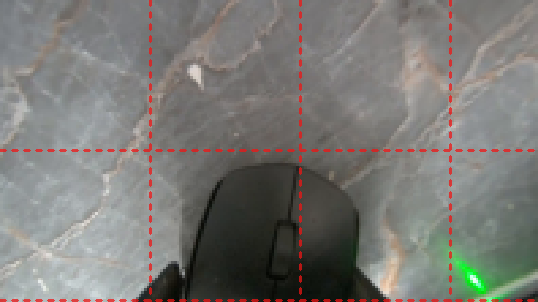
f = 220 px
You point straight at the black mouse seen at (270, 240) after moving 0.1 cm to the right and 2.9 cm up.
